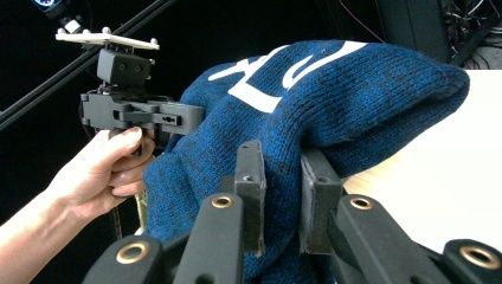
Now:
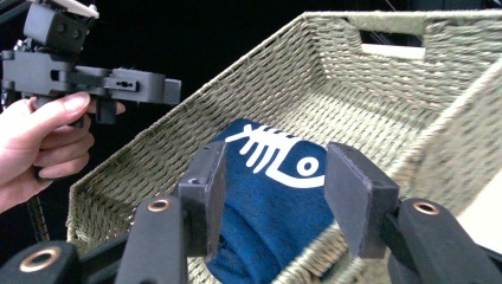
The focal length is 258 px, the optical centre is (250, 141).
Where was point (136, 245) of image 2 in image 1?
on the gripper
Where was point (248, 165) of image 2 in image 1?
hidden
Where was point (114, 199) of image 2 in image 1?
hidden
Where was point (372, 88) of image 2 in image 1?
hidden
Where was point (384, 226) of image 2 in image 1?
on the gripper
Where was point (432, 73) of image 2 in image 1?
hidden
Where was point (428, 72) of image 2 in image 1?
hidden
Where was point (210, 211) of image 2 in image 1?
on the gripper
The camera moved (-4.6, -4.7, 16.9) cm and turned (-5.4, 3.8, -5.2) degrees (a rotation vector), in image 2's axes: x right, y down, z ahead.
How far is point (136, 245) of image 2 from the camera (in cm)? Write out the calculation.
Same point in image 1: it moves with the camera, so can't triangulate
Depth ~ 5.4 cm
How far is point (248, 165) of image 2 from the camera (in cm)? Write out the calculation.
Same point in image 1: hidden, so can't triangulate
Depth ~ 28.6 cm
